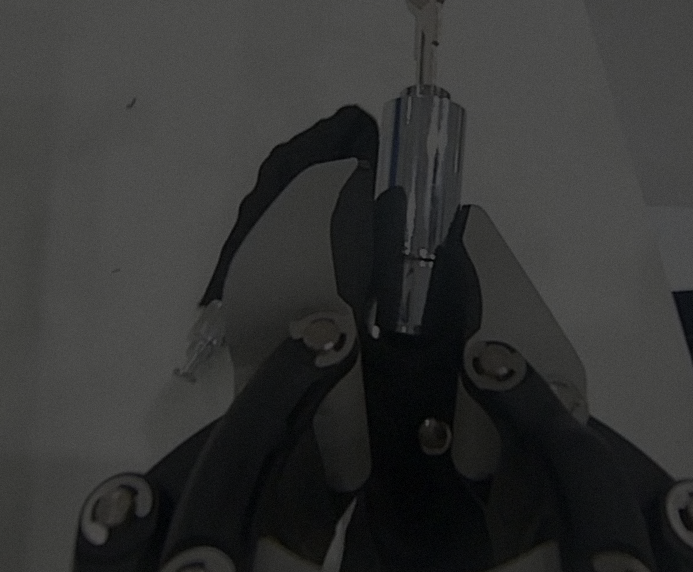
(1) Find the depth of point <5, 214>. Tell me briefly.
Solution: Point <5, 214> sits about 25.7 cm away.
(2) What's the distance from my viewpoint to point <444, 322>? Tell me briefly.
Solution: 10.7 cm or so.
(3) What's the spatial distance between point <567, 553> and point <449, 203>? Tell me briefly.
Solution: They're about 6.9 cm apart.
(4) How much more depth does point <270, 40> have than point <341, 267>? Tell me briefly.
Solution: About 22.6 cm.
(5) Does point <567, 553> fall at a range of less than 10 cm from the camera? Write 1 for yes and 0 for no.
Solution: 1
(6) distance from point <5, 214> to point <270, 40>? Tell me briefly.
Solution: I get 16.8 cm.
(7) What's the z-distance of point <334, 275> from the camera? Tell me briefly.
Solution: Roughly 9.8 cm from the viewpoint.
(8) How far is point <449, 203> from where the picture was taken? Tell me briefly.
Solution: The camera is 11.5 cm from point <449, 203>.
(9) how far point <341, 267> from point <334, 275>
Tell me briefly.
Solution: It's about 0.4 cm.
